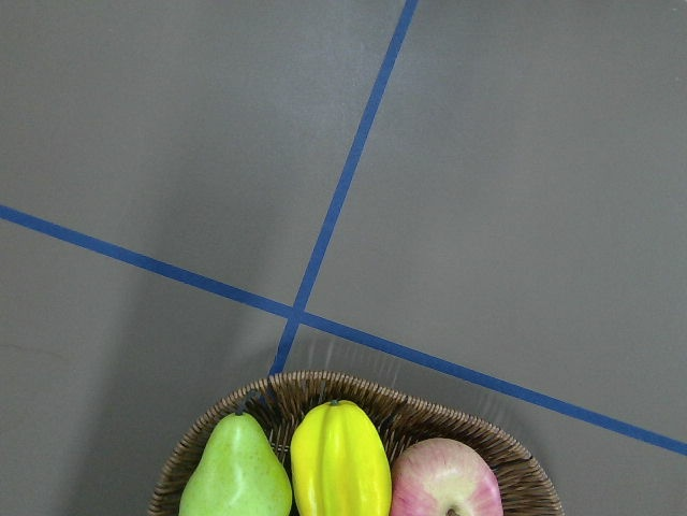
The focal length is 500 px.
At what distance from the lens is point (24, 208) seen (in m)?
0.39

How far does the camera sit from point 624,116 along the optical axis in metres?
0.45

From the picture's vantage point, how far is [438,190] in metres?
0.43

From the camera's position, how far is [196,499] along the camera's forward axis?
324mm

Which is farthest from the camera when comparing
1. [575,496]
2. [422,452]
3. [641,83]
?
[641,83]

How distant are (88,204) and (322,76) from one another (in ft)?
0.72

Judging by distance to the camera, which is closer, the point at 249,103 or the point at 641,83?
the point at 249,103

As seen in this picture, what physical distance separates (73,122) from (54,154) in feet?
0.10

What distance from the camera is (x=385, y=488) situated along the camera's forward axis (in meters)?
0.34

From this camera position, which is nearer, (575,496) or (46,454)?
(46,454)

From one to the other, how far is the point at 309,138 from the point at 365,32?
0.352 ft

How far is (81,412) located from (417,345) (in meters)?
0.27

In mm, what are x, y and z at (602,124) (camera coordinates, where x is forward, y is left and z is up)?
(448, -235, 120)

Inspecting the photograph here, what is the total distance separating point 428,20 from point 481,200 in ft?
0.55

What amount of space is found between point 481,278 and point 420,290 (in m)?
0.06

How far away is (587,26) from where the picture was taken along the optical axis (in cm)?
45.4

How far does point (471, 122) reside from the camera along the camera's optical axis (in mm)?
436

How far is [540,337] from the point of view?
1.398 ft

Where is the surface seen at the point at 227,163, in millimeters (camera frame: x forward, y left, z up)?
(412, 97, 77)

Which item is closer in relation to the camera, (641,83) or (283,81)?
(283,81)

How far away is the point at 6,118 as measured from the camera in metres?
0.40

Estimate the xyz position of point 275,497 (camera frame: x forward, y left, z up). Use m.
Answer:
(0.329, 0.046, -0.160)

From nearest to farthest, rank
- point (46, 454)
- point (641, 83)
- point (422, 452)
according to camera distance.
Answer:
point (422, 452), point (46, 454), point (641, 83)
